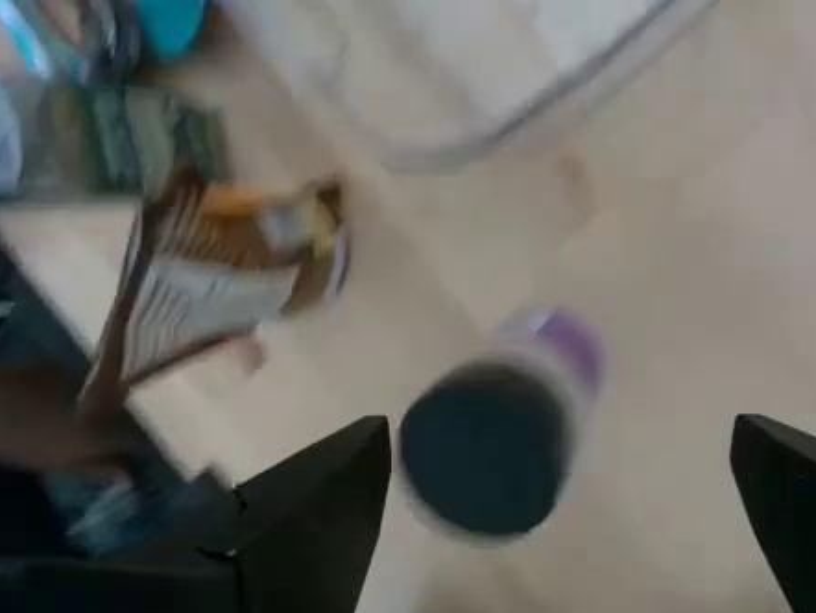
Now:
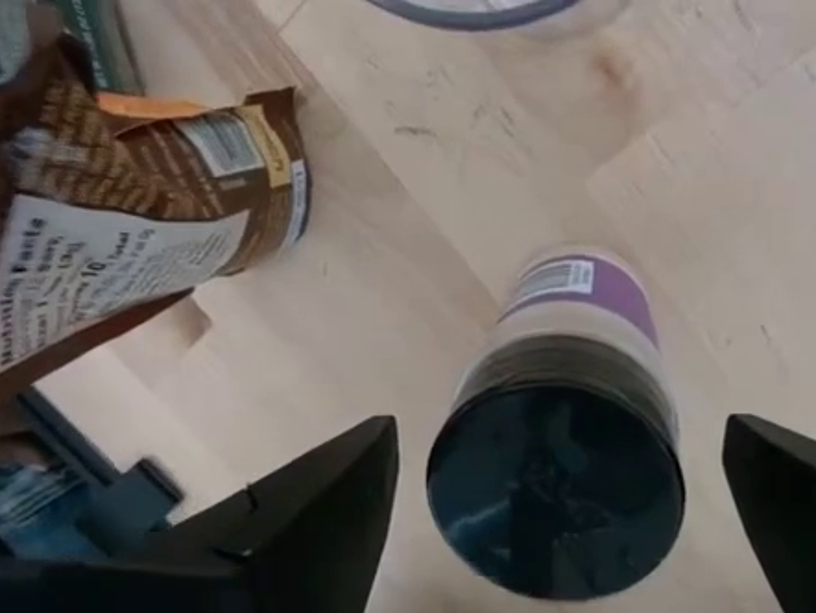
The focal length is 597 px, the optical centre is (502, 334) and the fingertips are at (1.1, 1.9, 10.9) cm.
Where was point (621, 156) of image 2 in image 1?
[579, 231]
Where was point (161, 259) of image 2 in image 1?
[236, 300]
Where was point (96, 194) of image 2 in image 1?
[200, 254]
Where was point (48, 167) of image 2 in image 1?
[173, 237]
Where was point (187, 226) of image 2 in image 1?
[256, 278]
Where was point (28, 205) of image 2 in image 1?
[160, 261]
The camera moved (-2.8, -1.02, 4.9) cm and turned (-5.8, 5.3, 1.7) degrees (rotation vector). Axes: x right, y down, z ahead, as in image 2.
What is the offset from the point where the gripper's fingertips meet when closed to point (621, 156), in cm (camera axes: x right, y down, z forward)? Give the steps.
Same point in image 1: (579, 231)
Lens distortion: small
Without the rotation = (579, 231) rotated by (5.8, -5.3, -1.7) degrees = (520, 167)
Disparity in x = 520 - 621 = -101 px
Pixels from centre = 520 - 502 = 18 px
Depth = (focal length * move right - pixels from centre * move ahead) / disparity = (597 * (-2.8) - 18 * 4.9) / (-101) = (-1671.6 - 88.2) / (-101) = -1759.8 / (-101) = 17.4 cm
Right of the camera = (x - centre x) * depth / focal length = (621 - 502) * 17.4 / 597 = 3.5 cm
Down from the camera = (y - centre y) * depth / focal length = (156 - 334) * 17.4 / 597 = -5.2 cm
From the fingertips = (right, down, depth) - fingertips = (3.5, -5.2, 17.4) - (1.1, 1.9, 10.9) = (2.4, -7.1, 6.5) cm
Between the fingers? no
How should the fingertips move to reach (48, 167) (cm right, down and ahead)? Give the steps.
Same point in image 1: (173, 237)
Lens distortion: small
Without the rotation = (173, 237) rotated by (5.8, -5.3, -1.7) degrees = (84, 177)
Disparity in x = 84 - 48 = 36 px
Pixels from centre = 84 - 502 = -418 px
Depth = (focal length * move right - pixels from centre * move ahead) / disparity = (597 * (-2.8) - (-418) * 4.9) / 36 = (-1671.6 - (-2048.2)) / 36 = 376.6 / 36 = 10.5 cm
Right of the camera = (x - centre x) * depth / focal length = (48 - 502) * 10.5 / 597 = -8.0 cm
Down from the camera = (y - centre y) * depth / focal length = (167 - 334) * 10.5 / 597 = -2.9 cm
From the fingertips = (right, down, depth) - fingertips = (-8.0, -2.9, 10.5) - (1.1, 1.9, 10.9) = (-9.1, -4.8, -0.4) cm
Between the fingers? no
